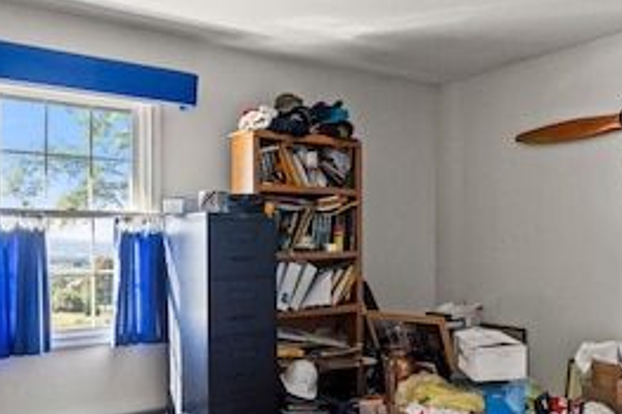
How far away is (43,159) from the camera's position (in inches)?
155

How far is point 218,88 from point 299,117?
0.57 meters

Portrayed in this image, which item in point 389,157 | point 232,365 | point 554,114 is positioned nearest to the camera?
point 232,365

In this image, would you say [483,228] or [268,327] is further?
[483,228]

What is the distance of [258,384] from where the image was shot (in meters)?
3.54

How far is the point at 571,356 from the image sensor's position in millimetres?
3920

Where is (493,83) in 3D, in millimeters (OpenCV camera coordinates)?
(1308, -870, 4696)

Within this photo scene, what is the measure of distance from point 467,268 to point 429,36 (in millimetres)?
1714

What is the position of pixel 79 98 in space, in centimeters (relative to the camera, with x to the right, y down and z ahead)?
(-120, -57, 402)

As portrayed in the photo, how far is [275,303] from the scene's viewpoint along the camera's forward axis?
11.9 feet

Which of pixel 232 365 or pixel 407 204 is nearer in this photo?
pixel 232 365

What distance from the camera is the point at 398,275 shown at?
498 cm

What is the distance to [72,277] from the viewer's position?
3966 mm

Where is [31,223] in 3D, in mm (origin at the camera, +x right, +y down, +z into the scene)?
(-1376, 102, 3819)

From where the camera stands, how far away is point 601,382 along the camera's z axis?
337 cm

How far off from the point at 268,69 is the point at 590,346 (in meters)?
2.65

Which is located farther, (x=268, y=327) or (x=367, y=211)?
(x=367, y=211)

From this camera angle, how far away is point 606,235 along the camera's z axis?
3.76 meters

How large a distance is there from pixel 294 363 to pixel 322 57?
2.01 metres

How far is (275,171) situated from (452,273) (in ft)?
5.30

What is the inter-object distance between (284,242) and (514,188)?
1.58 m

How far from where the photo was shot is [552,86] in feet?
13.8

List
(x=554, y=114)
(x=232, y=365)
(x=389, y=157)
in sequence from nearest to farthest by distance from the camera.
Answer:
(x=232, y=365), (x=554, y=114), (x=389, y=157)
